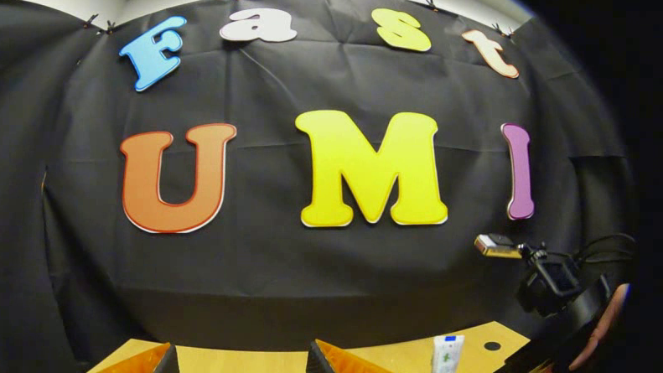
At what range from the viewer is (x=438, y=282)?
1.876 feet

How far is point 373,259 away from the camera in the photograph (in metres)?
0.555

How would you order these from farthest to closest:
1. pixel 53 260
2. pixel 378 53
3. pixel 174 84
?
1. pixel 378 53
2. pixel 174 84
3. pixel 53 260

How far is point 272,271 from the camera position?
20.25 inches

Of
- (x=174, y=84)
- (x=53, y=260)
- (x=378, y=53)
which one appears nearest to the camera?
(x=53, y=260)

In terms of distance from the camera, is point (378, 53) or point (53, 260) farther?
point (378, 53)

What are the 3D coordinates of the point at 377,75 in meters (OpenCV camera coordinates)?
(0.145, -0.341, 0.673)

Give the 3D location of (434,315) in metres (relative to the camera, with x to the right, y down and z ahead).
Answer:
(0.282, 0.332, 0.566)

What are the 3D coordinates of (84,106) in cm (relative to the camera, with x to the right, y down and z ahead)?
(-64.1, -31.7, 48.8)

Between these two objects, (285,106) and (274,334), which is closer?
(274,334)

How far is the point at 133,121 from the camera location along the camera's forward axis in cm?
55.3

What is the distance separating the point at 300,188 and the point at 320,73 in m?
0.356

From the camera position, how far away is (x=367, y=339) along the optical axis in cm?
52.6

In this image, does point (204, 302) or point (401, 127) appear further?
point (401, 127)

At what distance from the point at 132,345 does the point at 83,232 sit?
34.0 centimetres

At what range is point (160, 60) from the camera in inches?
23.96

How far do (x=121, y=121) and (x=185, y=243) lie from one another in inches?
17.06

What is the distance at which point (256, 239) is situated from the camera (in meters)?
0.527

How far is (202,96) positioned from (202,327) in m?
0.643

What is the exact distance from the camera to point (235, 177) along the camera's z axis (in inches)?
21.92

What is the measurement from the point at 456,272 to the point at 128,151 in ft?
2.880

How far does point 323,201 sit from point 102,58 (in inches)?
34.26

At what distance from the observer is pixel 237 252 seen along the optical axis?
511 millimetres
